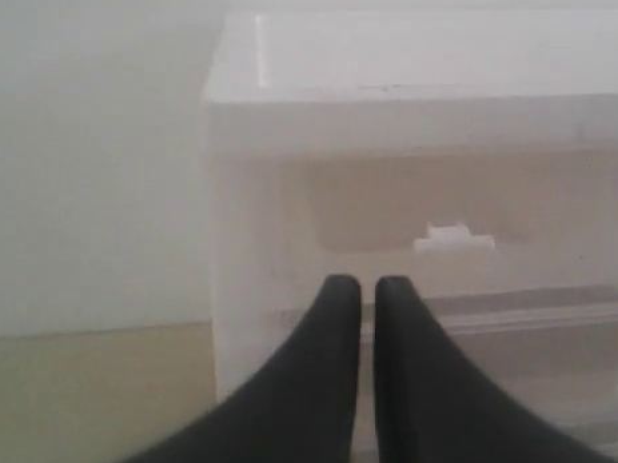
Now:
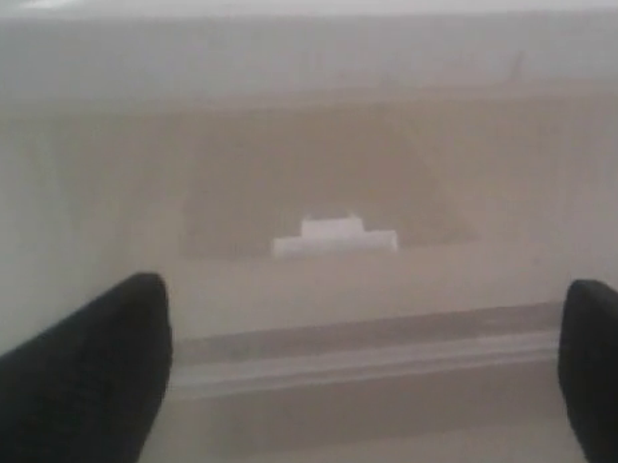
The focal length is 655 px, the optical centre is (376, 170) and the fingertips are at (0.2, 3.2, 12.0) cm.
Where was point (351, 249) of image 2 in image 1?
[465, 248]
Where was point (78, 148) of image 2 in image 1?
[288, 176]
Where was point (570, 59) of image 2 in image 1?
[614, 125]
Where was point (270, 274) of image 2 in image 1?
[411, 263]
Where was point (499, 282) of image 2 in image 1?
[555, 271]
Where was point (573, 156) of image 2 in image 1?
[606, 186]
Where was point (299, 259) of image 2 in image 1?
[431, 254]
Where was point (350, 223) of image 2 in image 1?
[460, 229]
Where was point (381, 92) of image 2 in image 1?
[492, 146]
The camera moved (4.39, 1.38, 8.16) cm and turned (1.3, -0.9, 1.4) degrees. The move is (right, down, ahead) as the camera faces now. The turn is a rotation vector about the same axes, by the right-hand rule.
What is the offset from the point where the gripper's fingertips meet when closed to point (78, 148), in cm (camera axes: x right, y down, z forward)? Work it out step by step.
Match in image 1: (288, 176)
Lens distortion: small
Without the rotation = (288, 176) rotated by (-1.3, 0.9, -1.4) degrees = (299, 193)
Disparity in x = 299 - 78 = 221 px
Pixels from centre = 299 - 376 = -77 px
Depth = (focal length * move right - pixels from centre * move ahead) / disparity = (655 * 4.39 - (-77) * 8.16) / 221 = (2875.45 - (-628.32)) / 221 = 3503.77 / 221 = 15.9 cm
Right of the camera = (x - centre x) * depth / focal length = (78 - 376) * 15.9 / 655 = -7.2 cm
Down from the camera = (y - centre y) * depth / focal length = (148 - 170) * 15.9 / 655 = -0.5 cm
From the fingertips = (right, down, depth) - fingertips = (-7.2, -0.5, 15.9) - (0.2, 3.2, 12.0) = (-7.4, -3.7, 3.9) cm
Would the fingertips close on that exact spot? no
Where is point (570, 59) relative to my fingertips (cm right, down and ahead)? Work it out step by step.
Match in image 1: (614, 125)
Lens distortion: small
Without the rotation = (614, 125) rotated by (-1.3, 0.9, -1.4) degrees = (624, 134)
Disparity in y = 134 - 59 = 75 px
Pixels from centre = 134 - 170 = -36 px
Depth = (focal length * move down - pixels from centre * move ahead) / disparity = (655 * 1.38 - (-36) * 8.16) / 75 = (903.9 - (-293.76)) / 75 = 1197.66 / 75 = 16.0 cm
Right of the camera = (x - centre x) * depth / focal length = (570 - 376) * 16.0 / 655 = 4.7 cm
Down from the camera = (y - centre y) * depth / focal length = (59 - 170) * 16.0 / 655 = -2.7 cm
From the fingertips = (right, down, depth) - fingertips = (4.7, -2.7, 16.0) - (0.2, 3.2, 12.0) = (4.5, -5.9, 4.0) cm
Would the fingertips close on that exact spot? no
